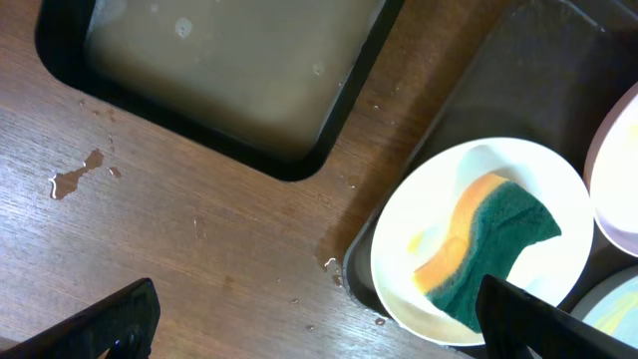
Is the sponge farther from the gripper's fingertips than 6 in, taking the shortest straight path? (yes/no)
yes

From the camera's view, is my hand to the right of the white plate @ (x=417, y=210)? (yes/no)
no

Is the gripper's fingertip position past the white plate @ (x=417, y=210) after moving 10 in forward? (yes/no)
yes

